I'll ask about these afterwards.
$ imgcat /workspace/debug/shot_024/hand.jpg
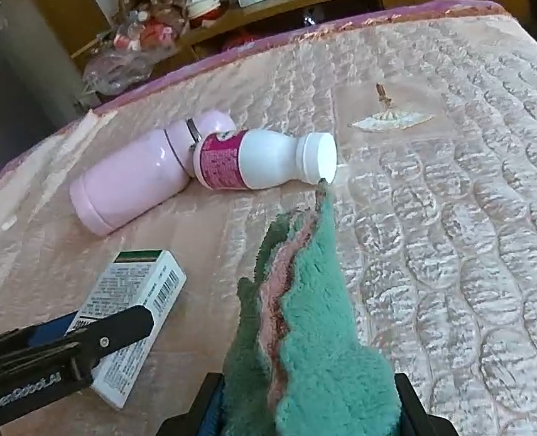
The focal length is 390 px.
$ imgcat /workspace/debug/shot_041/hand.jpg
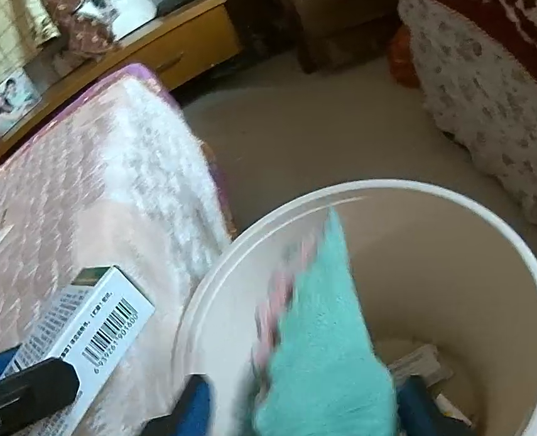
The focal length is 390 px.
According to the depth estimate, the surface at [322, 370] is 96 mm from the camera.
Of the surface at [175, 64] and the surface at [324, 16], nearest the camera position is the surface at [324, 16].
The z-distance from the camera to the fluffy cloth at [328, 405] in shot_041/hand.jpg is 88 mm.
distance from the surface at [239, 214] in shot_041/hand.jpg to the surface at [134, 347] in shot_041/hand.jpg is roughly 753 mm
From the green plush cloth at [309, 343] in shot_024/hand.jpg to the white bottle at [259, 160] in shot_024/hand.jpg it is 208 mm.
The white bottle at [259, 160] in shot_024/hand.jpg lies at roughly 288 mm from the camera.
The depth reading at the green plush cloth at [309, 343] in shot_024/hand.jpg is 94 mm.
